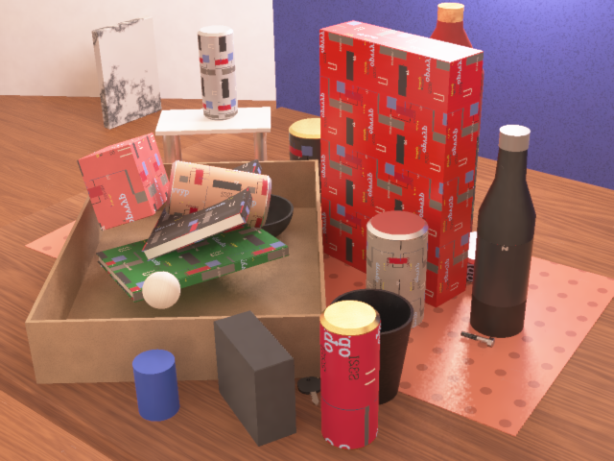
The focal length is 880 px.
I want the one farther from the camera, the box at (x=125, y=181) or the cylinder at (x=156, y=384). The box.
From the camera, how far is the can at (x=349, y=374)? I need it in inches. No need to be exact. Approx. 30 inches.
Camera distance of the surface at (x=34, y=236)? I need it in inches. No need to be exact. Approx. 47 inches.
Distance of the surface at (x=189, y=200) from the lens? I need it in inches. No need to be exact. Approx. 41 inches.
Estimate the distance between the camera and the surface at (x=307, y=206). I need it in inches. No need to be exact. Approx. 49 inches.
